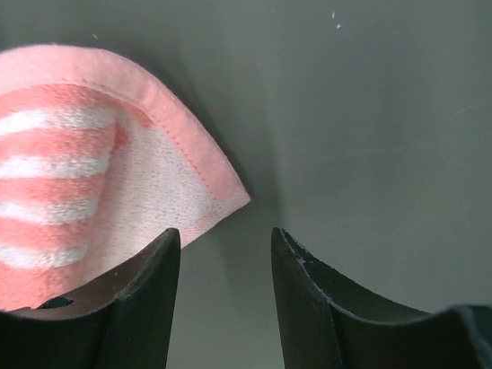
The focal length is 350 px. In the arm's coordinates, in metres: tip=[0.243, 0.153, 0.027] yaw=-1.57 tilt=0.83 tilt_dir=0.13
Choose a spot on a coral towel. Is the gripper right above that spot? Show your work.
Coral towel: at (77, 158)
Where the gripper would land: (230, 229)
Offset right in the picture ≈ -0.058 m
Offset up in the picture ≈ 0.031 m
Picture right, in the arm's axes = (cos(yaw), sin(yaw)) = (cos(-1.57), sin(-1.57)) = (0.001, -1.000)
Picture up, in the arm's axes = (-sin(yaw), cos(yaw)) = (1.000, 0.001)
Move = offset right × picture right + offset up × picture up = -0.058 × (0.001, -1.000) + 0.031 × (1.000, 0.001) = (0.031, 0.058) m
New position = tip + move = (0.243, 0.153) + (0.031, 0.058) = (0.274, 0.211) m
Length of the move = √(0.031² + 0.058²) = 0.066 m
Lined up (within 0.02 m)? 0.066 ≥ 0.02, so no
